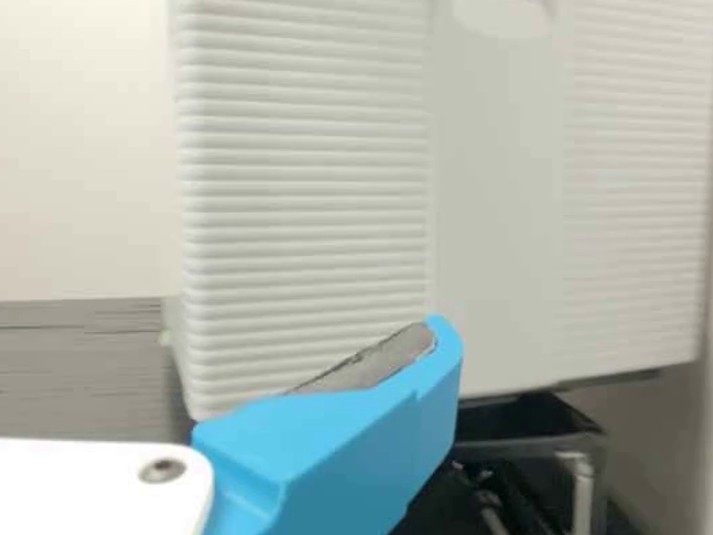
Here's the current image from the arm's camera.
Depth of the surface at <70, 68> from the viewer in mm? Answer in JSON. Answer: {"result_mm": 1010}
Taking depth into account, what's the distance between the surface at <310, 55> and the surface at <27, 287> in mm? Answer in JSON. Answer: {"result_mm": 937}
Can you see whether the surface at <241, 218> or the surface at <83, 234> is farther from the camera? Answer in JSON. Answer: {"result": "surface at <83, 234>"}
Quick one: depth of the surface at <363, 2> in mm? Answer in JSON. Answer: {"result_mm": 293}
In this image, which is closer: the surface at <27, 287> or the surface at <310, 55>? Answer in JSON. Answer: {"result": "surface at <310, 55>"}
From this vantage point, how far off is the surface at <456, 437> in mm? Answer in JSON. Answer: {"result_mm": 389}
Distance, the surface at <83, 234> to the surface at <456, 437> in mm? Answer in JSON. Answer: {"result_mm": 860}
